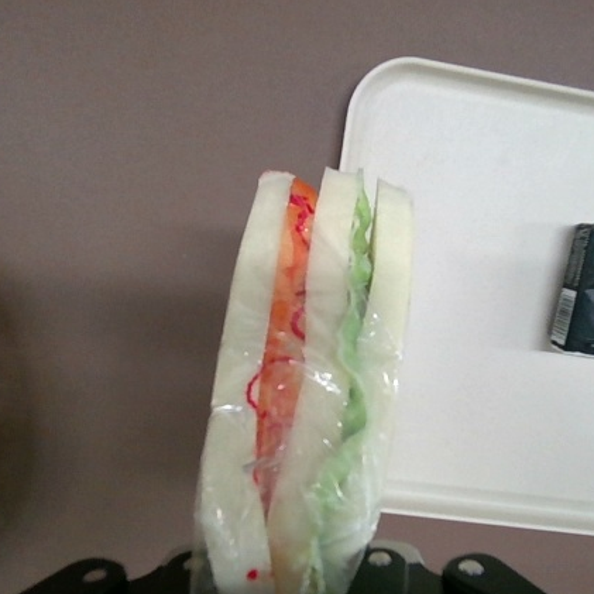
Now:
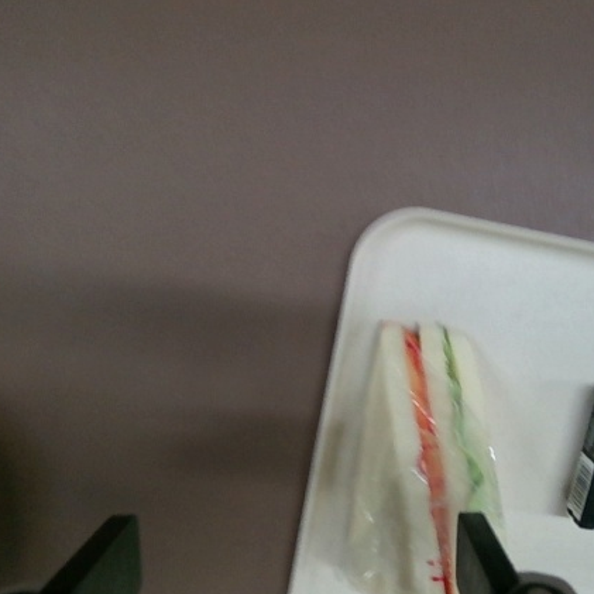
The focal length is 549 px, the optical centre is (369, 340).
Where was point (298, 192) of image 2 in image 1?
[291, 45]
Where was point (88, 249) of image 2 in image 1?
[84, 108]
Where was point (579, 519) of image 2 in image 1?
[563, 344]
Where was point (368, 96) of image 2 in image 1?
out of view
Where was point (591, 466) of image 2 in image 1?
[573, 294]
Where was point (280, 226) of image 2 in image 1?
[275, 80]
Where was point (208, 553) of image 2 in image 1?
hidden
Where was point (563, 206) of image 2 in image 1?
[541, 54]
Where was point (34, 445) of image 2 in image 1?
[42, 311]
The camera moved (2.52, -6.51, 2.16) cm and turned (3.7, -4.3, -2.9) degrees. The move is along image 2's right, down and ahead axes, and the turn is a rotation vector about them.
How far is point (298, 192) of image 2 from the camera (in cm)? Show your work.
Match in image 1: (291, 45)
Lens distortion: small
Without the rotation = (291, 45) rotated by (-3.7, 4.3, 2.9) degrees = (348, 89)
Parallax in y = 89 - 192 = -103 px
Pixels from centre = 89 - 340 = -251 px
Depth = (focal length × move down - pixels from centre × move ahead) / parallax = (549 × (-6.51) - (-251) × 2.16) / (-103) = (-3573.99 - (-542.16)) / (-103) = -3031.83 / (-103) = 29.4 cm
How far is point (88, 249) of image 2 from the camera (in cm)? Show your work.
Match in image 1: (84, 108)
Lens distortion: small
Without the rotation = (84, 108) rotated by (-3.7, 4.3, 2.9) degrees = (151, 144)
Parallax in y = 144 - 249 = -105 px
Pixels from centre = 144 - 340 = -196 px
Depth = (focal length × move down - pixels from centre × move ahead) / parallax = (549 × (-6.51) - (-196) × 2.16) / (-105) = (-3573.99 - (-423.36)) / (-105) = -3150.63 / (-105) = 30.0 cm
